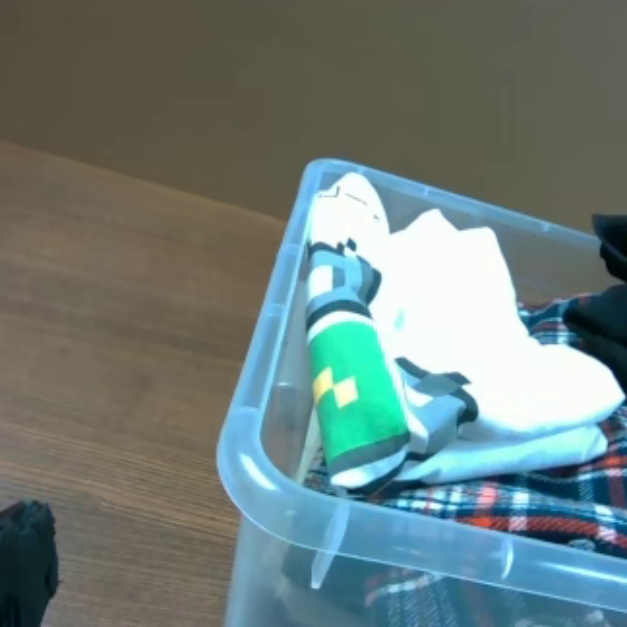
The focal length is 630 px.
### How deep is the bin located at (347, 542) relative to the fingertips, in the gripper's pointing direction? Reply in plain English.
The forward offset of the bin located at (347, 542) from the gripper's fingertips along the gripper's axis is 1.5in.

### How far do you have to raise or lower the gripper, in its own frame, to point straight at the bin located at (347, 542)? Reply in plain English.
In the gripper's own frame, the vertical correction needed to align with the bin located at (347, 542) is 1.6in down.

